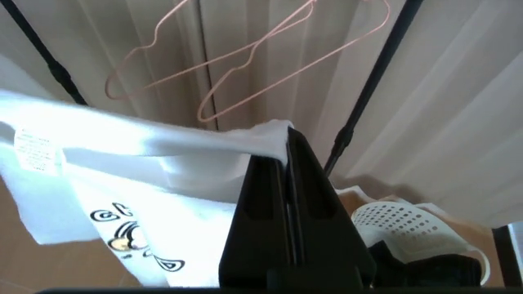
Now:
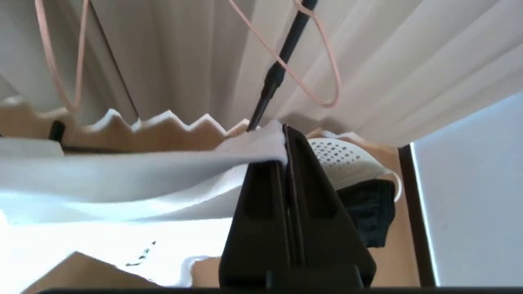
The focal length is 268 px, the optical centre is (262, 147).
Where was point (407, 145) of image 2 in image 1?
[504, 227]
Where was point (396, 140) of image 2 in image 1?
[488, 219]
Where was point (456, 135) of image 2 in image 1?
out of view
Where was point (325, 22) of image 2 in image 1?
[396, 95]
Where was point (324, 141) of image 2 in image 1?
[396, 206]
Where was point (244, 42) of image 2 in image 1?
[322, 109]
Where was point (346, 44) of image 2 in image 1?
[418, 114]
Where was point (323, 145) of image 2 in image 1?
[394, 210]
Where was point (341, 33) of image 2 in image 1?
[413, 104]
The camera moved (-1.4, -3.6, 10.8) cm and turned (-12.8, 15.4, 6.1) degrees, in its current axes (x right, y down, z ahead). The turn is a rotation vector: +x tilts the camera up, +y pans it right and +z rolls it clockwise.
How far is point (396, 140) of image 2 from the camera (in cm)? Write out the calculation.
Same point in image 1: (488, 219)
Lens distortion: small
Corrected for the turn = (488, 219) rotated by (12.8, -15.4, -6.1) degrees = (384, 134)
Parallax in x = 384 - 396 = -12 px
Pixels from centre = 384 - 262 = 122 px
Depth = (focal length * move right - pixels from centre * move ahead) / parallax = (268 * (-1.4) - 122 * 10.8) / (-12) = (-375.2 - 1317.6) / (-12) = -1692.8 / (-12) = 141.1 cm
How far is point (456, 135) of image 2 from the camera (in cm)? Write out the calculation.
Same point in image 1: out of view, so can't triangulate
Depth ~ 118.7 cm
